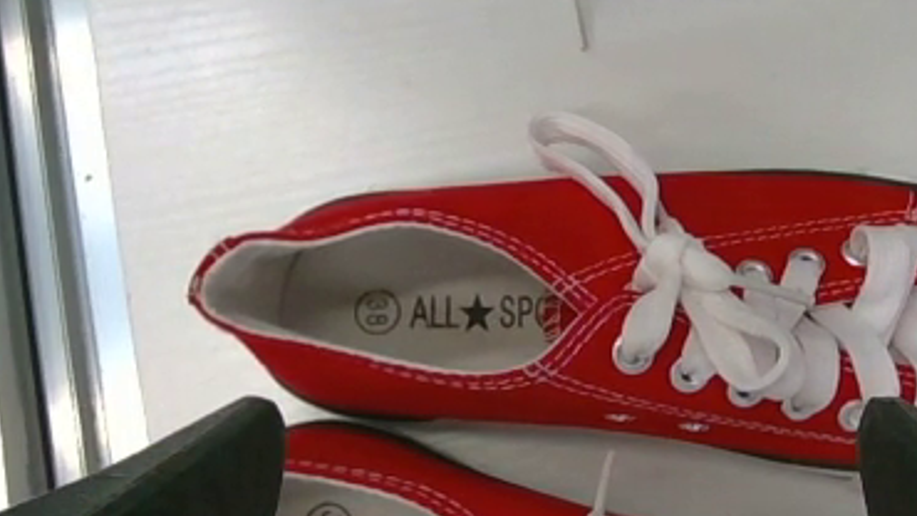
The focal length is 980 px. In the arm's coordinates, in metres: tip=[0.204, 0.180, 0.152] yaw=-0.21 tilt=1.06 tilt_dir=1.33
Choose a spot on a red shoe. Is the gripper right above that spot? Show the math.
Red shoe: pixel (397, 321)
Where the gripper would land: (548, 451)
Gap right in the picture ≈ -0.044 m
Gap up in the picture ≈ 0.037 m
Picture right, in the arm's axes = (cos(yaw), sin(yaw)) = (cos(-0.21), sin(-0.21)) = (0.978, -0.208)
Picture up, in the arm's axes = (-sin(yaw), cos(yaw)) = (0.208, 0.978)
Move = gap right · picture right + gap up · picture up = -0.044 · (0.978, -0.208) + 0.037 · (0.208, 0.978) = (-0.035, 0.045) m
Goal = tip + move = (0.204, 0.180) + (-0.035, 0.045) = (0.169, 0.225) m
Length of the move = √((-0.035)² + 0.045²) = 0.057 m
Lined up (within 0.02 m)? 0.057 ≥ 0.02, so no
